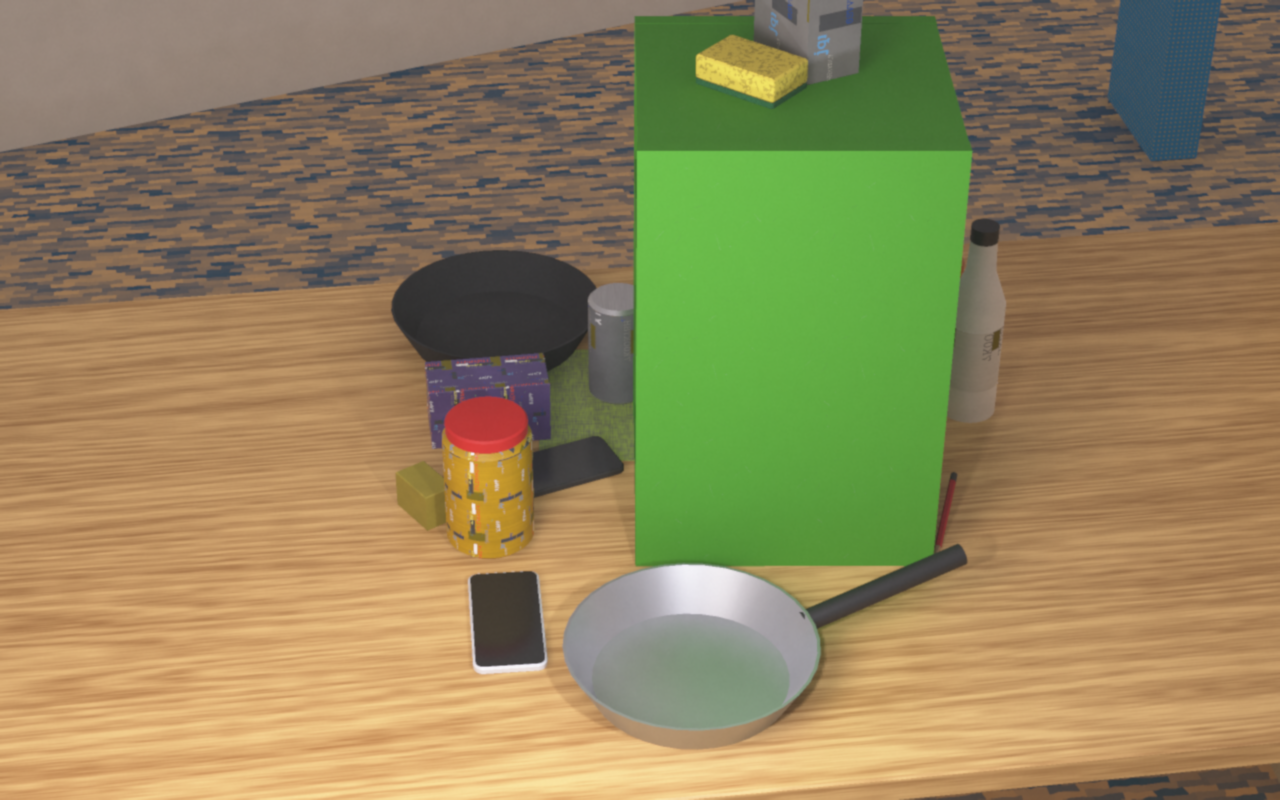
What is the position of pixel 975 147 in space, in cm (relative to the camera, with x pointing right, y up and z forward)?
(66.2, 49.8, 453.1)

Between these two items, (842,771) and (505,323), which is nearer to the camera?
(842,771)

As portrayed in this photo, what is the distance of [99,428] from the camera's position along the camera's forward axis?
2499 millimetres

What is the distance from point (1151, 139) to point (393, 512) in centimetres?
251.4

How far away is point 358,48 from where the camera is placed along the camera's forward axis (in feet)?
15.529

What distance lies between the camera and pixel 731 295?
2.124 meters

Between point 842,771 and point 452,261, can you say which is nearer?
point 842,771

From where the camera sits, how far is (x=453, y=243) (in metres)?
4.210

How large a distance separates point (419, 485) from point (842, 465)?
436 mm

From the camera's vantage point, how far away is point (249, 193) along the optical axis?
4.362 meters

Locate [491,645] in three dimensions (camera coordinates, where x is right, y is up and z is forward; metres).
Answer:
(-0.141, -0.234, 2.188)

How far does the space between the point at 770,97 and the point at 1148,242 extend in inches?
35.58

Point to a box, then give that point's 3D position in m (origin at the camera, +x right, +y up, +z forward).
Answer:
(489, 381), at (-0.160, 0.020, 2.446)

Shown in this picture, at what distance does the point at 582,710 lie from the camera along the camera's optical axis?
212.4 cm

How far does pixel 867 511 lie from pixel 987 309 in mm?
305

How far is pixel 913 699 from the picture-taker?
2.139 meters

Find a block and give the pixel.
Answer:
(422, 494)

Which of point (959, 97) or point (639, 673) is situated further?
point (959, 97)

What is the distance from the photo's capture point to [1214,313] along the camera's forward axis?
270.6cm
